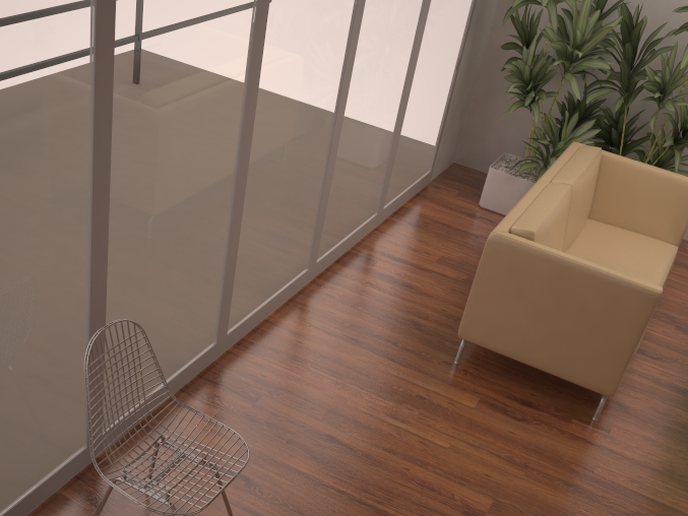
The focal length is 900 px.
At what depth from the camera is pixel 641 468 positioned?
14.5 ft

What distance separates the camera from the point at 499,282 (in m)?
4.66

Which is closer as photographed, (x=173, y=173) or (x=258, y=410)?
(x=173, y=173)

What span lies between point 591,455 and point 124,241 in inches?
99.5

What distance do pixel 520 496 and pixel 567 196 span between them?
1828mm

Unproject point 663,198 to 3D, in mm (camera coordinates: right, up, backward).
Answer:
(1994, 357, -5859)

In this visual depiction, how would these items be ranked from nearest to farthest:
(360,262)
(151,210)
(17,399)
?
(17,399) → (151,210) → (360,262)

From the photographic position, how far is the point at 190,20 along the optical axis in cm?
334

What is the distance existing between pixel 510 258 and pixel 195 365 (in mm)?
1657

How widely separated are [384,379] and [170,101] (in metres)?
1.97

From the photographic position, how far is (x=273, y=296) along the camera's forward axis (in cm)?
498

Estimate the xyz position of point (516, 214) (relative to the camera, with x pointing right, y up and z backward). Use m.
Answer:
(0.90, 0.22, -4.83)

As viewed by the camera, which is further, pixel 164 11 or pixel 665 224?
pixel 665 224

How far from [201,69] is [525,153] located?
12.4 feet

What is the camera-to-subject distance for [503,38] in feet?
23.4

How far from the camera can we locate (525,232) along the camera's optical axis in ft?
15.1

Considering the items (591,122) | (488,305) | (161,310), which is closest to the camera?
(161,310)

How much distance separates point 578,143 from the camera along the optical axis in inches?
237

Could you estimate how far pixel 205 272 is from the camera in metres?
4.11

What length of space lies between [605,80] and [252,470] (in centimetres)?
397

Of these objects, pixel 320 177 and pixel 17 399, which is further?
pixel 320 177

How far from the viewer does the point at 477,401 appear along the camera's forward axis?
466 centimetres

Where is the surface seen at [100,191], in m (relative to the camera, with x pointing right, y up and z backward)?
(-0.85, 0.23, -3.14)
